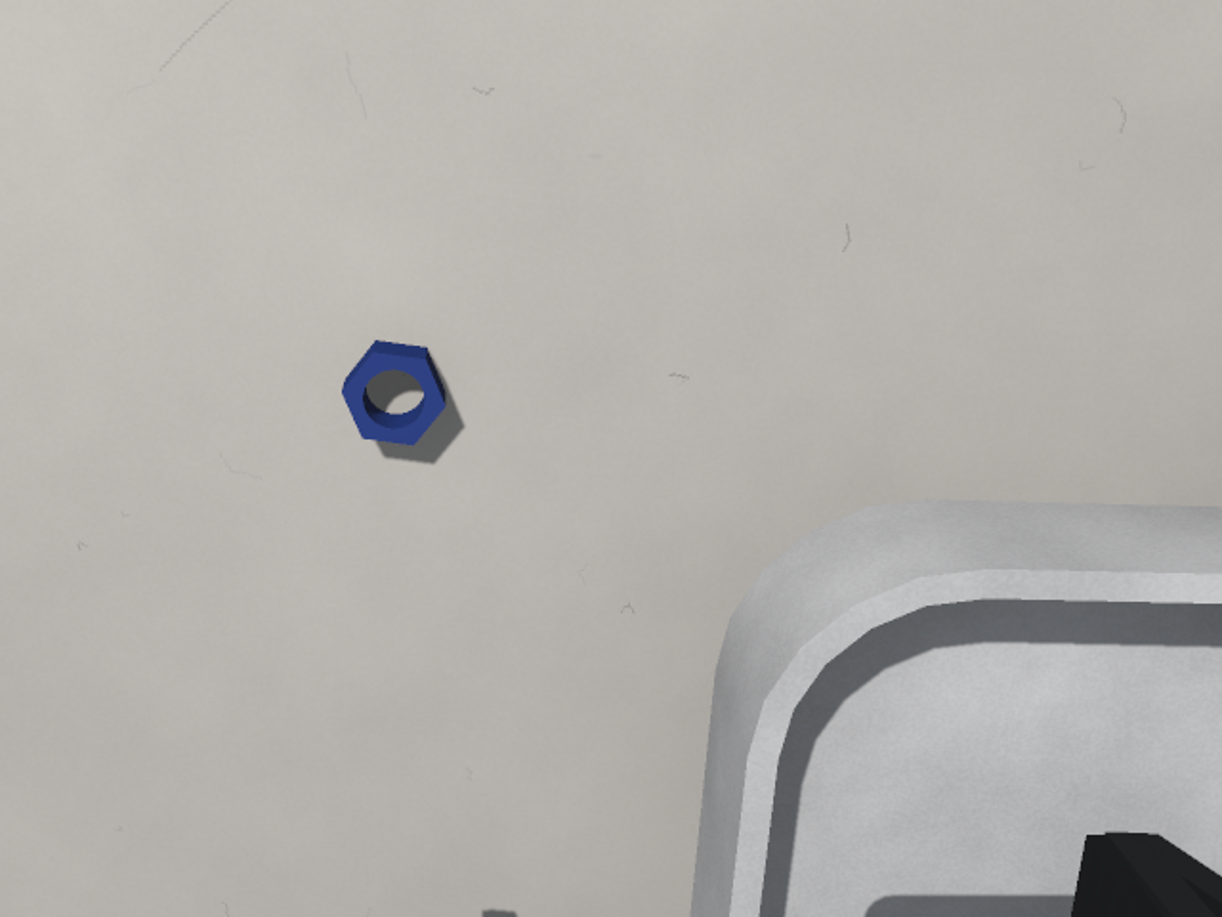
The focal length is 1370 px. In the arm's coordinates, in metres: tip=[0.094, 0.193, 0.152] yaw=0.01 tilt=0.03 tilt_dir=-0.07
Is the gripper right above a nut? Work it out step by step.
Nut: at (384, 421)
Going straight down, the gripper lands at: (471, 397)
Gap right in the picture ≈ -0.016 m
Gap up in the picture ≈ -0.003 m
Picture right, in the arm's axes = (cos(yaw), sin(yaw)) = (cos(0.01), sin(0.01)) = (1.000, 0.010)
Picture up, in the arm's axes = (-sin(yaw), cos(yaw)) = (-0.010, 1.000)
Move = gap right × picture right + gap up × picture up = -0.016 × (1.000, 0.010) + (-0.003) × (-0.010, 1.000) = (-0.016, -0.003) m
Goal = tip + move = (0.094, 0.193) + (-0.016, -0.003) = (0.078, 0.190) m
Length of the move = √((-0.016)² + (-0.003)²) = 0.016 m
Lined up (within 0.02 m)? 0.016 < 0.02, so yes
